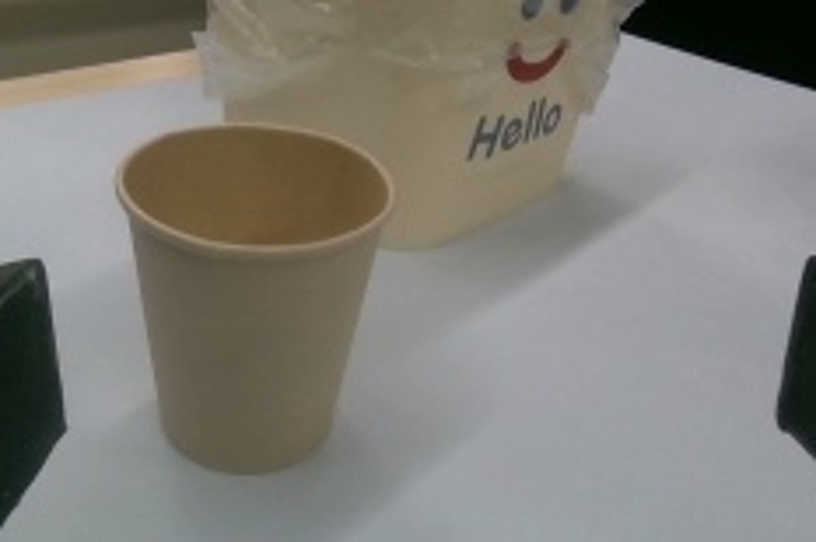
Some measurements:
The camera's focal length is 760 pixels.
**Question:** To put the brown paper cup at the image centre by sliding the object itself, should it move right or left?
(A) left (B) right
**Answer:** (B)

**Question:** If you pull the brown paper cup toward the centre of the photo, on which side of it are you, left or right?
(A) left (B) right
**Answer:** (B)

